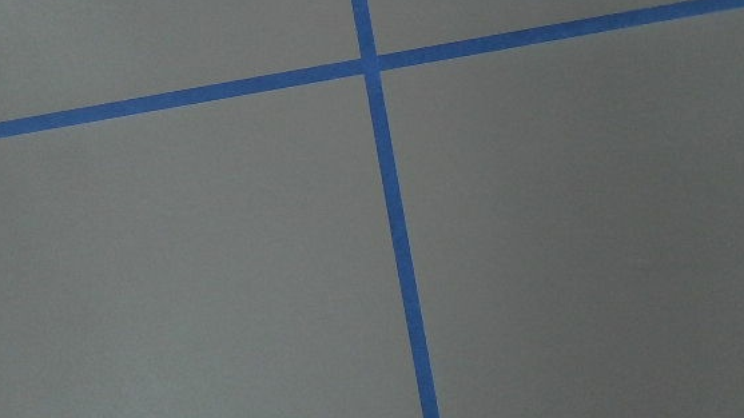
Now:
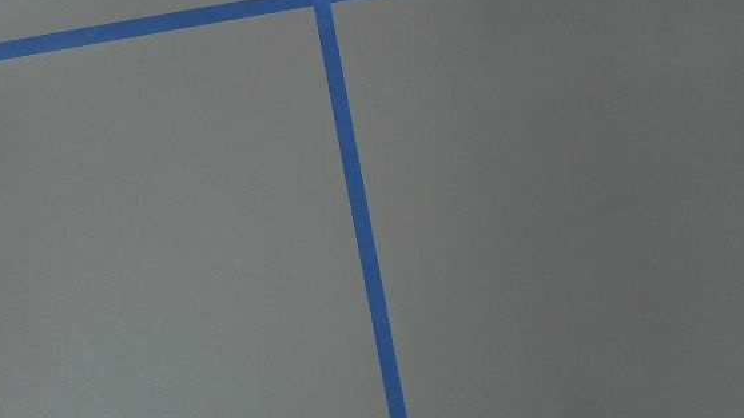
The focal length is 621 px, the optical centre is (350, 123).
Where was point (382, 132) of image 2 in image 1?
[427, 193]
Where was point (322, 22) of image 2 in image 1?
[372, 88]
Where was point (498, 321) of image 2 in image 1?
[539, 378]
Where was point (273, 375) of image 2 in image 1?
out of view
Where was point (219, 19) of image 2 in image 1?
[278, 86]
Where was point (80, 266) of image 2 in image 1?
[150, 309]
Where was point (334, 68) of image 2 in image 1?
[382, 132]
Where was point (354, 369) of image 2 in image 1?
[398, 417]
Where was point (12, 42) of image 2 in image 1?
[96, 105]
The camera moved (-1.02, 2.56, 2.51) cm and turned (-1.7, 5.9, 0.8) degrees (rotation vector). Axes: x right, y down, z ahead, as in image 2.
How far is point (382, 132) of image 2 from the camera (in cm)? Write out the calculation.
Match in image 1: (427, 193)
Lens distortion: small
Corrected for the turn = (427, 193) rotated by (1.7, -5.9, -0.8) degrees = (363, 173)
Parallax in y = 173 − 132 = 41 px
Pixels from centre = 173 − 123 = 50 px
Depth = (focal length × move down − pixels from centre × move ahead) ÷ parallax = (621 × 2.56 − 50 × 2.51) ÷ 41 = (1589.76 − 125.5) ÷ 41 = 1464.26 ÷ 41 = 35.7 cm
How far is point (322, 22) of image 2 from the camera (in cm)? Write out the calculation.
Match in image 1: (372, 88)
Lens distortion: small
Corrected for the turn = (372, 88) rotated by (1.7, -5.9, -0.8) degrees = (307, 70)
Parallax in y = 70 − 22 = 48 px
Pixels from centre = 70 − 123 = -53 px
Depth = (focal length × move down − pixels from centre × move ahead) ÷ parallax = (621 × 2.56 − (-53) × 2.51) ÷ 48 = (1589.76 − (-133.03)) ÷ 48 = 1722.79 ÷ 48 = 35.9 cm
